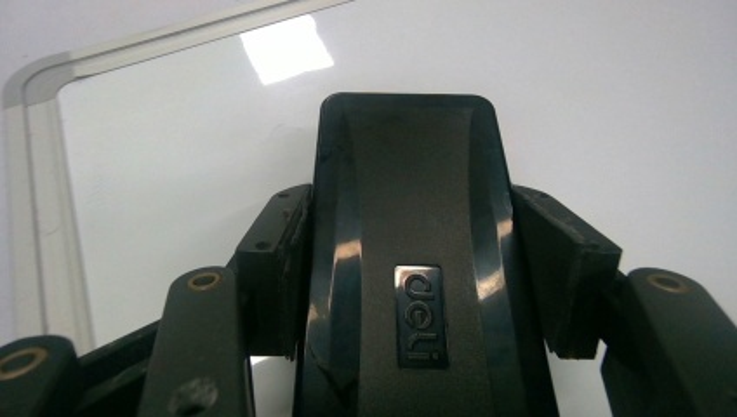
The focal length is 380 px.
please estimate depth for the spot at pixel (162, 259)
11.6 cm.
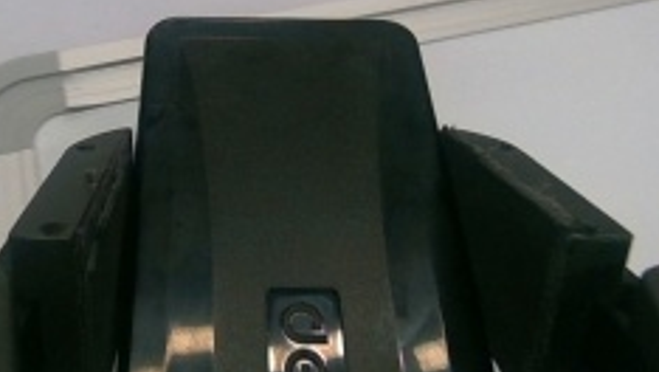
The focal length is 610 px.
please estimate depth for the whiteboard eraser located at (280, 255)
8.2 cm.
